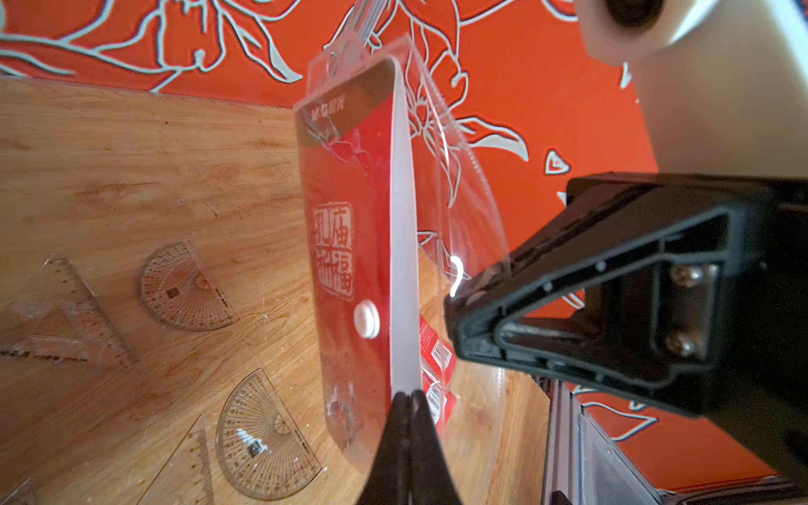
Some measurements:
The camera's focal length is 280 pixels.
(1) From the wrist cam's point of view, where is the white snap button at pixel [366, 319] relative to the gripper's aim, horizontally and vertically? I need it in inches. Reply in plain English.
Solution: You'd go 0.6 inches to the left and 0.7 inches up.
(2) Measured only along the gripper's pointing direction, how far away from the fingertips is the white snap button at pixel [366, 319]? I need it in inches. Reply in plain English.
Solution: The white snap button at pixel [366, 319]: 0.8 inches.
